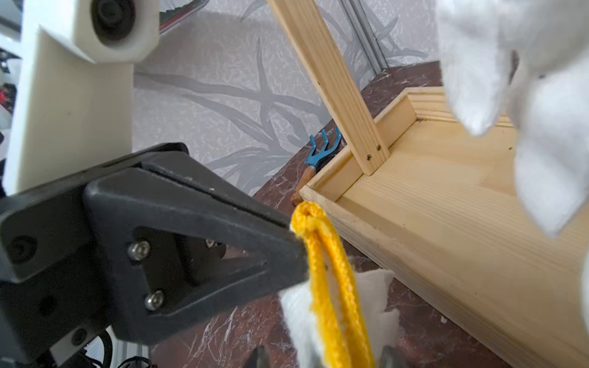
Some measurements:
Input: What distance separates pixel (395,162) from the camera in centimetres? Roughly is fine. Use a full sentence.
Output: Relative to the camera, pixel (395,162) sits at a depth of 45 cm.
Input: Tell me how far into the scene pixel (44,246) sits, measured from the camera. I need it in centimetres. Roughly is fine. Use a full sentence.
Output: The depth of pixel (44,246) is 11 cm.
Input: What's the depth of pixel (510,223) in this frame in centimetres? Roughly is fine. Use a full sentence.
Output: Looking through the camera, pixel (510,223) is about 27 cm away.
